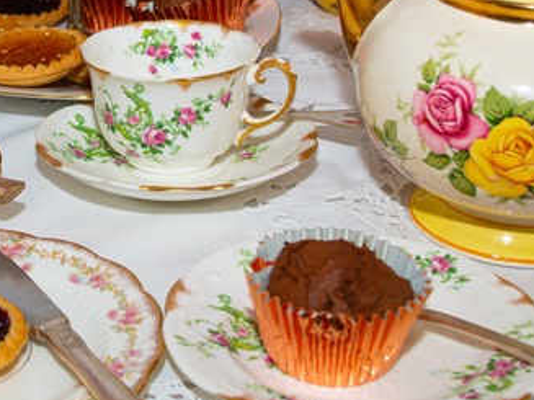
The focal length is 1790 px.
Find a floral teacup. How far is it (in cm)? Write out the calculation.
Pixel: (177, 90)
Edges: (93, 88), (294, 92)
Size in the image = √((294 − 93)² + (92 − 88)²) = 201 px
Real size ≈ 9.8 cm
Depth = focal length × real size ÷ size in the image = 1790 × 9.8 ÷ 201 = 87.3 cm
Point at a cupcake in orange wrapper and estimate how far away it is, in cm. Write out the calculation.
Pixel: (335, 304)
Edges: (249, 289), (417, 315)
Size in the image = √((417 − 249)² + (315 − 289)²) = 170 px
Real size ≈ 6.9 cm
Depth = focal length × real size ÷ size in the image = 1790 × 6.9 ÷ 170 = 72.7 cm
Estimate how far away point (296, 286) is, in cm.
72.9
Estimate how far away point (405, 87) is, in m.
0.797
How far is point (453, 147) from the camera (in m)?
0.788
